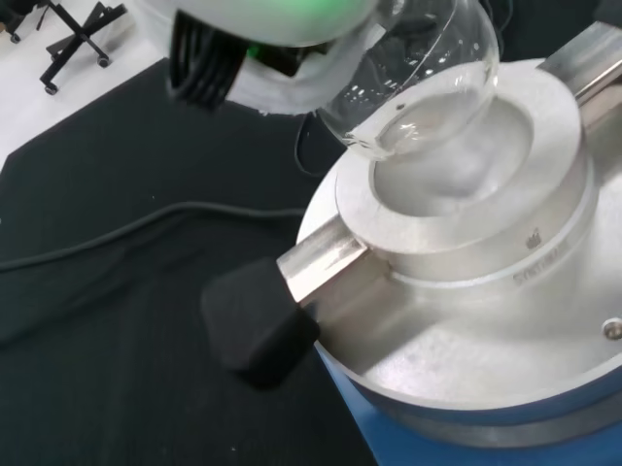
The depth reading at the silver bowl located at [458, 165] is one hundred eighty-seven millimetres.
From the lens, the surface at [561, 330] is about one hundred sixty millimetres away.
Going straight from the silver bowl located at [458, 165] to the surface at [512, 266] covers thirty-eight millimetres.
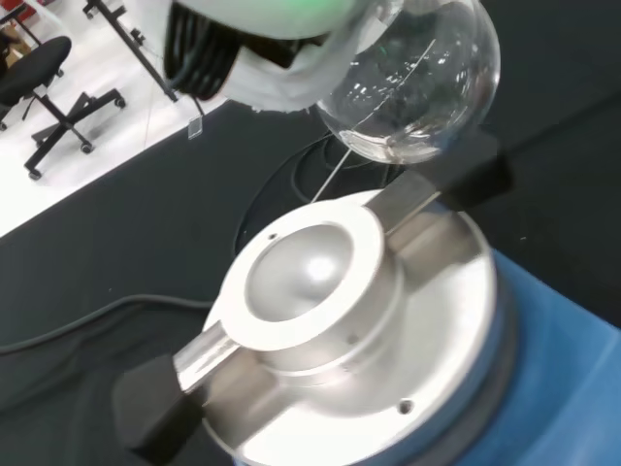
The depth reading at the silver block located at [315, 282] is two hundred forty-six millimetres.
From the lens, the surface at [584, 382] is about two hundred fifteen millimetres away.
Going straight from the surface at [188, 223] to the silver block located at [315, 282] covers three hundred thirty-eight millimetres.
